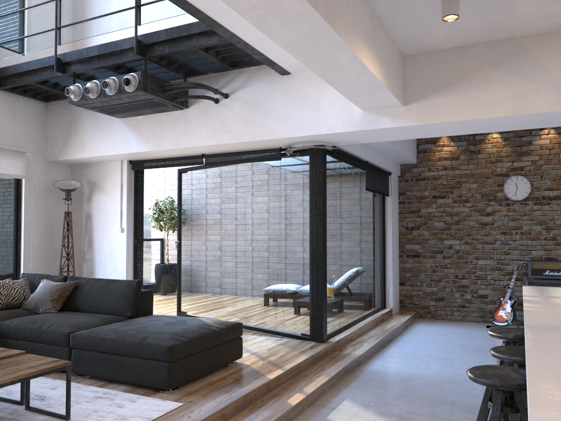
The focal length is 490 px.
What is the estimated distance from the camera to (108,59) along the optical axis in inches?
190

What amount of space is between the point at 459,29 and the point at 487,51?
40 centimetres

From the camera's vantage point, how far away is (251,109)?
487cm

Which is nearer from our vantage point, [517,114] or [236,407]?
[236,407]

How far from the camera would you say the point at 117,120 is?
5665 mm

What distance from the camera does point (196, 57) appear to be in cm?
476

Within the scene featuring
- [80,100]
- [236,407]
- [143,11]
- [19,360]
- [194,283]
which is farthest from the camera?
[194,283]

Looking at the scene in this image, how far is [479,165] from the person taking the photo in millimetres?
7257

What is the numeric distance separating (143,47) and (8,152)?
93.1 inches

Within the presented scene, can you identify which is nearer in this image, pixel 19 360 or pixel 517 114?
pixel 19 360

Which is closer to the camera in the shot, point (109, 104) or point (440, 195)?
point (109, 104)

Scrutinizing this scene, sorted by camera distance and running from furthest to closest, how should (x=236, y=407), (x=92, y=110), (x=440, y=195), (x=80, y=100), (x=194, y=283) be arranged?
(x=440, y=195), (x=194, y=283), (x=92, y=110), (x=80, y=100), (x=236, y=407)

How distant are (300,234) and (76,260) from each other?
318 cm

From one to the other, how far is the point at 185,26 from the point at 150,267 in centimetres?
610

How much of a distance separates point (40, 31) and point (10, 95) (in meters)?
1.02

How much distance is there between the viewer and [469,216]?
7298mm

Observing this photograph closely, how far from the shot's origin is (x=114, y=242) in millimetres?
6164

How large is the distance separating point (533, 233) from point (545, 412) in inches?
256

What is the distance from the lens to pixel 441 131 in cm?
443

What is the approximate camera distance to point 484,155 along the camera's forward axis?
23.7 feet

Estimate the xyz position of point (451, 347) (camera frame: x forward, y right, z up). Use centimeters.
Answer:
(564, 198, -151)

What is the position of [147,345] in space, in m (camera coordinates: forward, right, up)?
(3.49, -0.96, -0.91)

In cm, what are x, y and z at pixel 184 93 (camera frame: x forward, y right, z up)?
(515, -102, 132)
